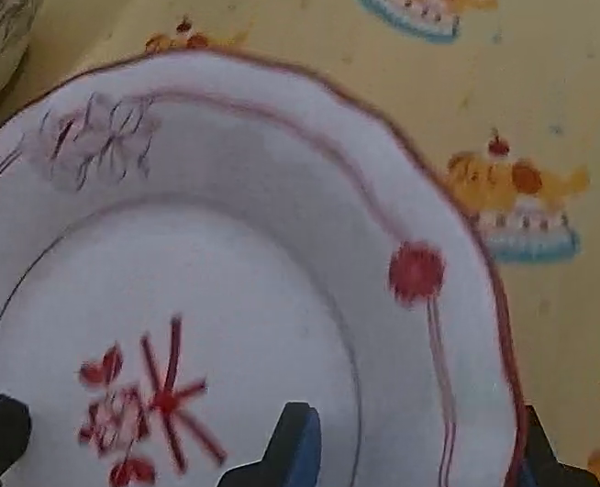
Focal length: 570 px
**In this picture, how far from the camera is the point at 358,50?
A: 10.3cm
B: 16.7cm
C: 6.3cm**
B

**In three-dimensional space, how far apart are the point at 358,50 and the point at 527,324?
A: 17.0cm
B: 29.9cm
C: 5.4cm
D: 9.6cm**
D

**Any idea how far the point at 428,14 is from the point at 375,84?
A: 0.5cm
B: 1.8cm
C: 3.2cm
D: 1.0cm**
C

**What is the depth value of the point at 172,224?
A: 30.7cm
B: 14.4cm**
B

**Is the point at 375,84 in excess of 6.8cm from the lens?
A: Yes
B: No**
A

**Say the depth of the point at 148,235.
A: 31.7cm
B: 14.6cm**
B

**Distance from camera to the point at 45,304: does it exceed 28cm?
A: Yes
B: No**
B

